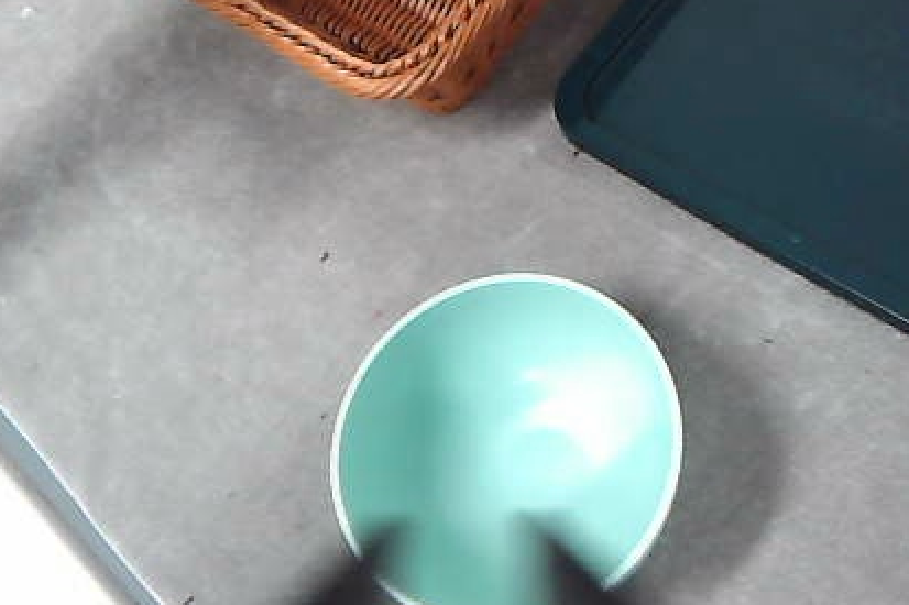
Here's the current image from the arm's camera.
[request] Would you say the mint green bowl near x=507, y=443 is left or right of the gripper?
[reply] right
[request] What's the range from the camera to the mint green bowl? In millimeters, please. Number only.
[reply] 377
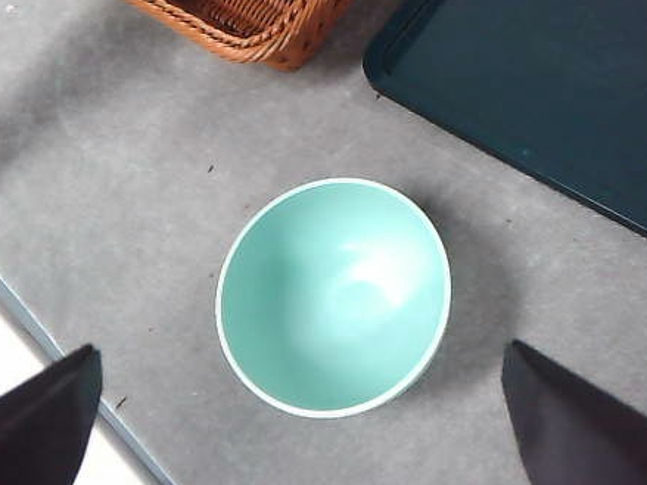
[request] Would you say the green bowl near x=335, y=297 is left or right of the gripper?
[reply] right
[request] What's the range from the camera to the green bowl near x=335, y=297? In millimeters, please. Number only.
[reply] 377
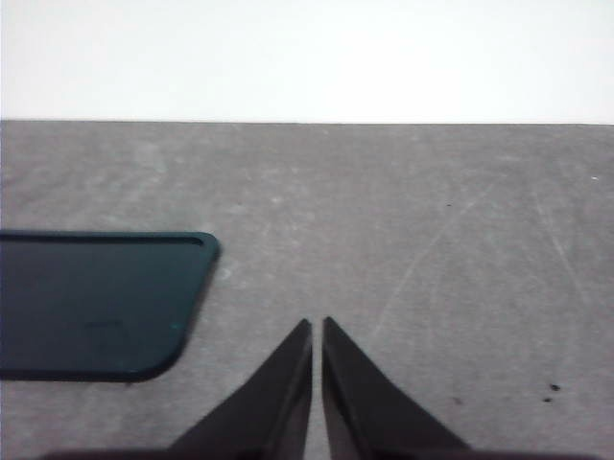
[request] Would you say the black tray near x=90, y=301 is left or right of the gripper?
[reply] left
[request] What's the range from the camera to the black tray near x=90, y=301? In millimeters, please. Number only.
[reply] 321
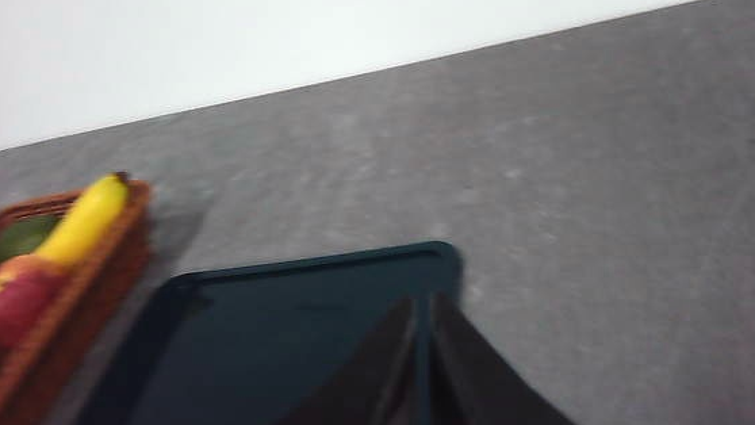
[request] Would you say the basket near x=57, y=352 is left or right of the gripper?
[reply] left
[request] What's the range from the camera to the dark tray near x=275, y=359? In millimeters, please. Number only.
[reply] 420
